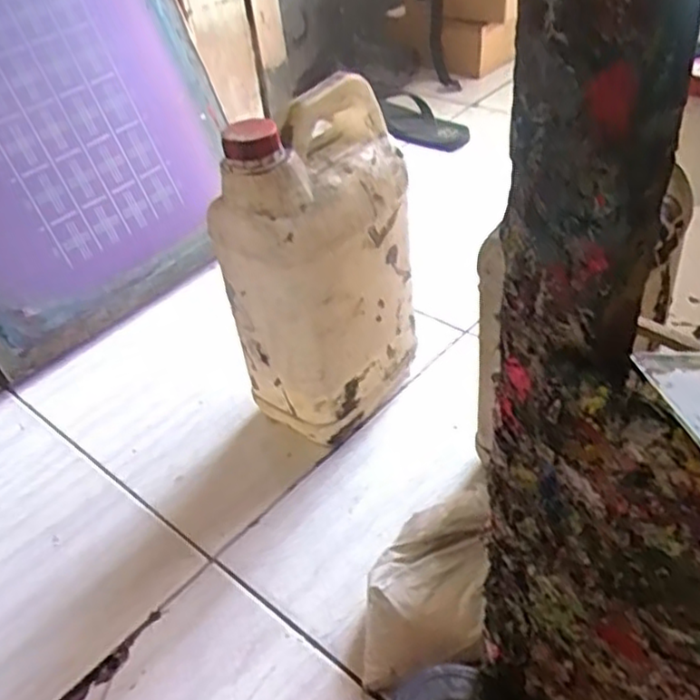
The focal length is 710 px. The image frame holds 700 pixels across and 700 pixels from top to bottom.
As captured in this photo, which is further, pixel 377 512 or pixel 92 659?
pixel 377 512

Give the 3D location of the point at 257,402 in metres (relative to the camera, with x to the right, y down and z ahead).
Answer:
(-0.101, 0.056, 0.771)

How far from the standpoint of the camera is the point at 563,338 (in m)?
0.214

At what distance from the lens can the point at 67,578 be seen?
67.7 cm

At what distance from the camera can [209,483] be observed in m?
0.728

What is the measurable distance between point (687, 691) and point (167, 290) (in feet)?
2.845

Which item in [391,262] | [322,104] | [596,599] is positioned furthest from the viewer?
[391,262]

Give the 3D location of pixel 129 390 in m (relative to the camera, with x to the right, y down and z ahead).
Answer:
(-0.263, 0.048, 0.849)

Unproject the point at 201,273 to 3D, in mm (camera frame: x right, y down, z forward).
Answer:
(-214, -111, 1029)

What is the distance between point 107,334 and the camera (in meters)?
0.955

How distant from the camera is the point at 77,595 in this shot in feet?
2.168

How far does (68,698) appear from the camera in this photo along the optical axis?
0.566 meters

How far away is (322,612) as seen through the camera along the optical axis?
60.9cm

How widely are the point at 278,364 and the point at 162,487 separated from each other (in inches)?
7.27

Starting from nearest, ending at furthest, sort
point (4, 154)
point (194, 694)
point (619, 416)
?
point (619, 416)
point (194, 694)
point (4, 154)

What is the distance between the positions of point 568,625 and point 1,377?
793 mm

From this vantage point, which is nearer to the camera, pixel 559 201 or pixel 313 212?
pixel 559 201

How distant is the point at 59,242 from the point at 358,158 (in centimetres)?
47.2

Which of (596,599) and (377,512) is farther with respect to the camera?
(377,512)

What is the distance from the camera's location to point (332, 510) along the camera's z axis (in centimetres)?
67.5

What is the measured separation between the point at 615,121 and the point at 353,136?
53.4 centimetres

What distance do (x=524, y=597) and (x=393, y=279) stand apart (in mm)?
429

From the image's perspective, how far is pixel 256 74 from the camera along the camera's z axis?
1.395 metres
